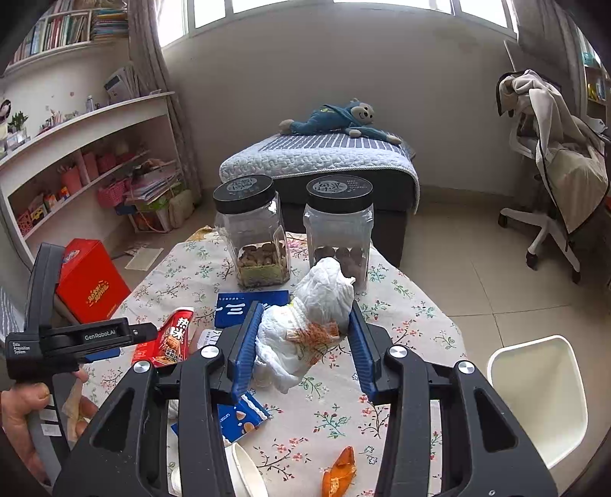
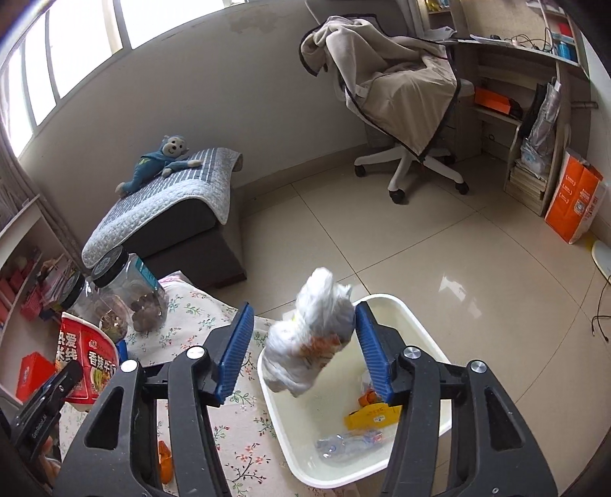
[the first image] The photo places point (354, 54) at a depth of 31.0 inches.
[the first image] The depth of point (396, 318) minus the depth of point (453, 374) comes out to 10.0 inches.
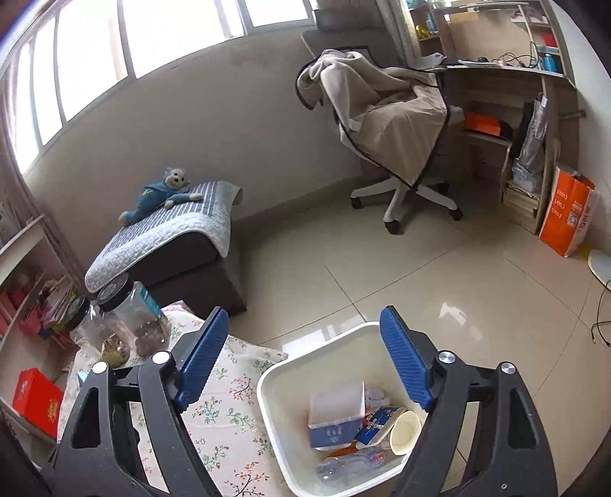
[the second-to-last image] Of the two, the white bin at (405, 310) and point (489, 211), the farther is point (489, 211).
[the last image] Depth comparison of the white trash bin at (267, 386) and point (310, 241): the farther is point (310, 241).
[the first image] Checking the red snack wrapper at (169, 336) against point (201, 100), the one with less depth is the red snack wrapper at (169, 336).
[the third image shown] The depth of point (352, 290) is 30.6 inches.
